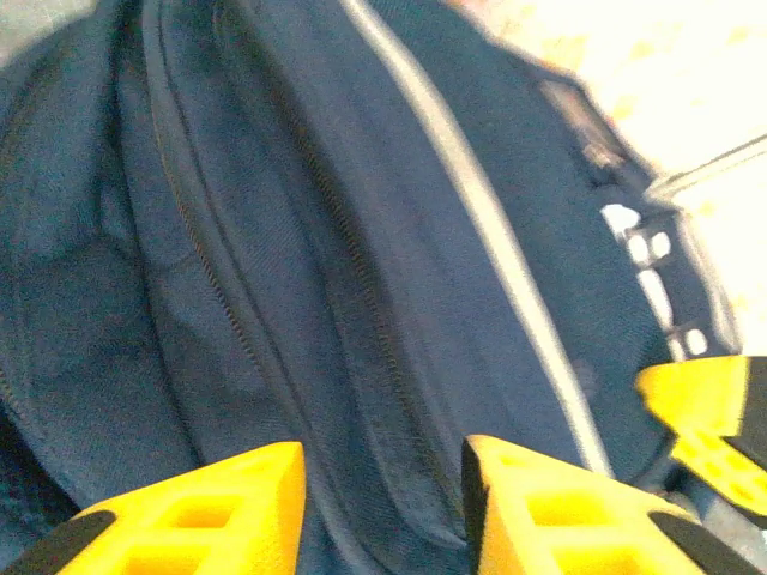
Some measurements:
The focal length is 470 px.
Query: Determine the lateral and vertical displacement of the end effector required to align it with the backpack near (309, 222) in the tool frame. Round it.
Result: 2 cm to the left; 3 cm up
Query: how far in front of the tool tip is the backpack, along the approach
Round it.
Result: 6 cm
